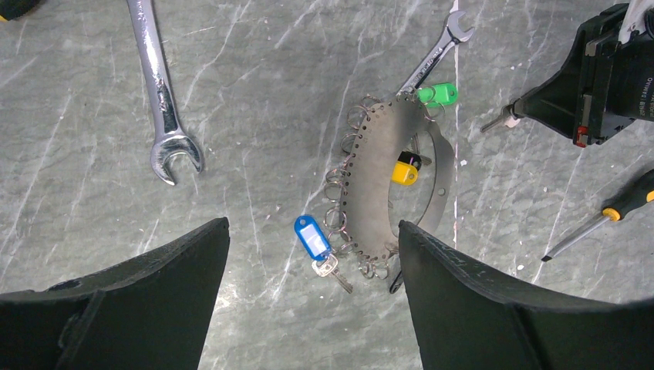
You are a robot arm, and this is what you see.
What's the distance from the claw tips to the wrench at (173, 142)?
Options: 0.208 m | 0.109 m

0.208 m

